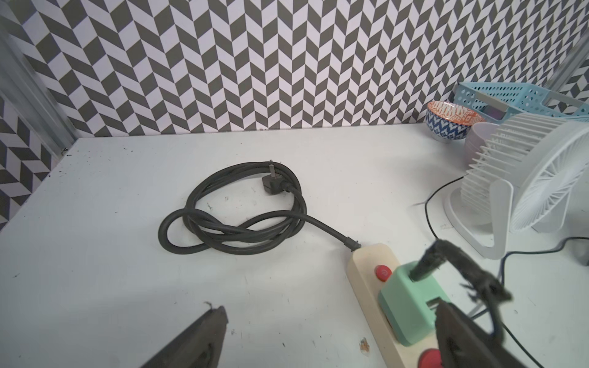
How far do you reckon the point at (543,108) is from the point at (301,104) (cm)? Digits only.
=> 65.3
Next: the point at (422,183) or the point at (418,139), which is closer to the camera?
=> point at (422,183)
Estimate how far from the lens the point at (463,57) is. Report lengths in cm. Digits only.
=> 48.7
